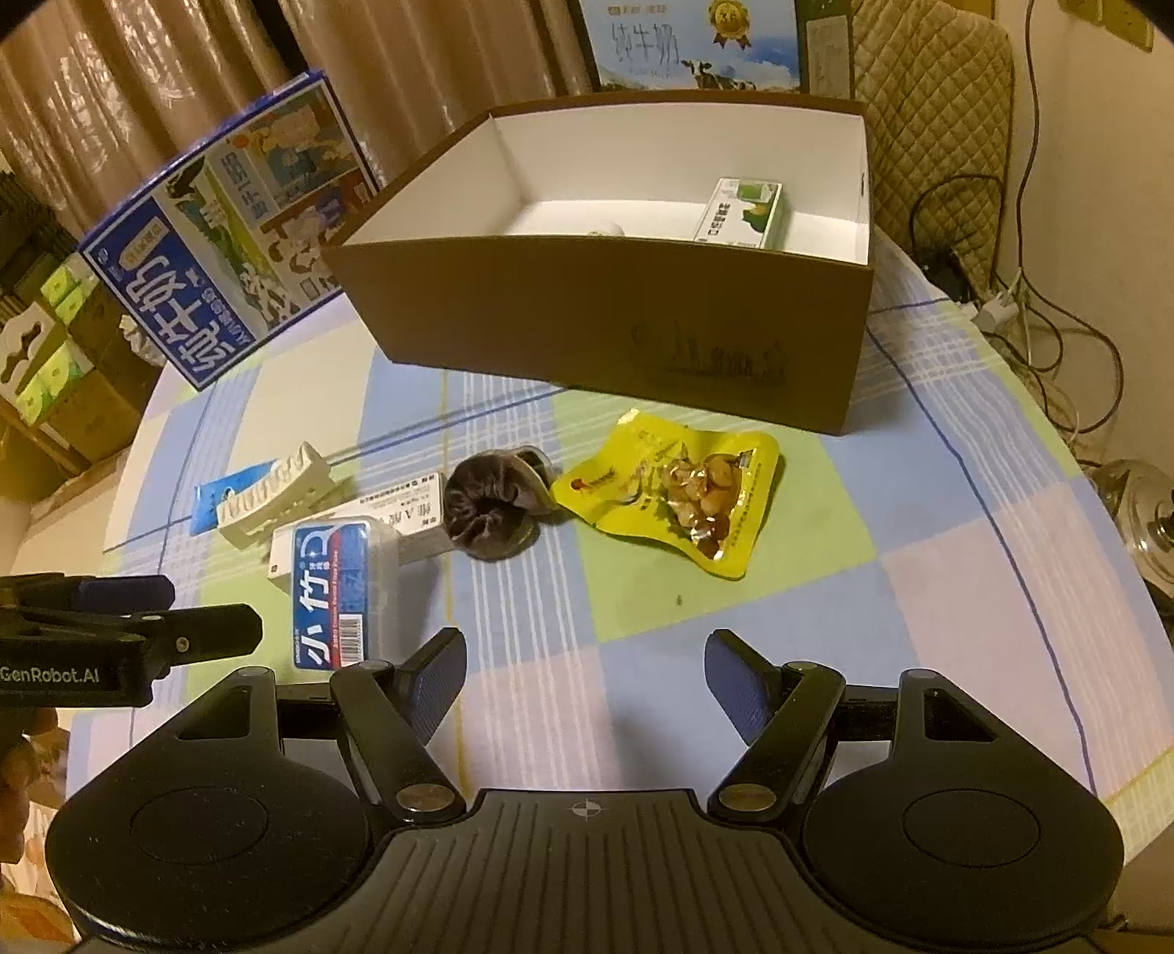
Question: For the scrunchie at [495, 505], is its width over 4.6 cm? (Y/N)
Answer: Y

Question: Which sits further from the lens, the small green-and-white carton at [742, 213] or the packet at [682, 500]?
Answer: the small green-and-white carton

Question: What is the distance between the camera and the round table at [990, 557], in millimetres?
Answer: ~232 mm

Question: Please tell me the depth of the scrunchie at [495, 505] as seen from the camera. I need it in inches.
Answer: ~11.6 in

